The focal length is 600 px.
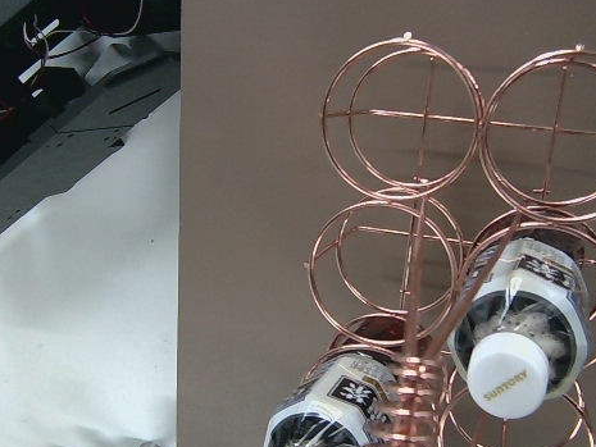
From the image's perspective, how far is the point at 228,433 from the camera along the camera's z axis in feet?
1.919

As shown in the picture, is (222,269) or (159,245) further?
(159,245)

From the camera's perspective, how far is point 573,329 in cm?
27.5

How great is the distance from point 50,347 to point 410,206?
581mm

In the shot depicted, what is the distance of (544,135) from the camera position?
1.450 feet

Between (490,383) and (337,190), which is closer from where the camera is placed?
(490,383)

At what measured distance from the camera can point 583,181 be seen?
1.443 ft

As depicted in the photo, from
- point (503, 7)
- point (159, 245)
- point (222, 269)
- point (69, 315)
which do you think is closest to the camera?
point (503, 7)

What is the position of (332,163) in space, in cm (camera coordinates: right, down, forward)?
(2.8, -4.8, 47.3)

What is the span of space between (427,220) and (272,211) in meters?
0.136

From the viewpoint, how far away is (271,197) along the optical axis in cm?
51.9

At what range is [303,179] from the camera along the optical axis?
19.95 inches

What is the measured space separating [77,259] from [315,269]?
15.91 inches

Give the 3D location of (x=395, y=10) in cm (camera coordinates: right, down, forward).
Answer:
(7.5, -16.4, 45.5)

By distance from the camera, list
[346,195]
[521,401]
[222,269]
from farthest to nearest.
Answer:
1. [222,269]
2. [346,195]
3. [521,401]

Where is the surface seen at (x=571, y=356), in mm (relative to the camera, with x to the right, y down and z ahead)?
(130, 64, 276)

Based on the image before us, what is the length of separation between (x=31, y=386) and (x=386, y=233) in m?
0.604

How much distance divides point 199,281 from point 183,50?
205 mm

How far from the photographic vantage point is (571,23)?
0.420m

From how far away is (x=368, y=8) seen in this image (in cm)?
46.1

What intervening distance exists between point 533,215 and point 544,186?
0.090 meters

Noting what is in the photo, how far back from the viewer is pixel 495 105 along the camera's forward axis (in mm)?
433

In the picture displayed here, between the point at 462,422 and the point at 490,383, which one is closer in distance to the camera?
the point at 490,383
